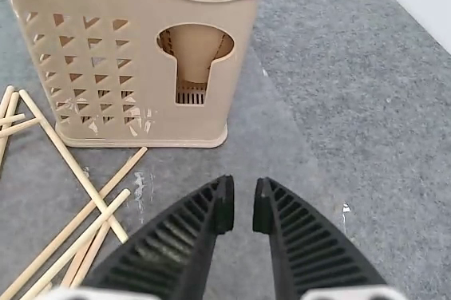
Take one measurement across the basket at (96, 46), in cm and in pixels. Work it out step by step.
Actual size ≈ 13.7 cm
Opposite edges: (24, 36), (249, 37)
Apparent size = √((249 - 24)² + (37 - 36)²) = 225 px
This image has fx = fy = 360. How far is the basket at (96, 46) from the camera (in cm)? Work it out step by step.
Depth = focal length · actual size / apparent size = 360 · 13.7 / 225 = 21.9 cm
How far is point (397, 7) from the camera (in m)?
0.58
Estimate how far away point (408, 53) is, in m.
0.51
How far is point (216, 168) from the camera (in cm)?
31.6
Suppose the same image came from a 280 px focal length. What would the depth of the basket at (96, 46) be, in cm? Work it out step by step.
Depth = focal length · actual size / apparent size = 280 · 13.7 / 225 = 17.0 cm
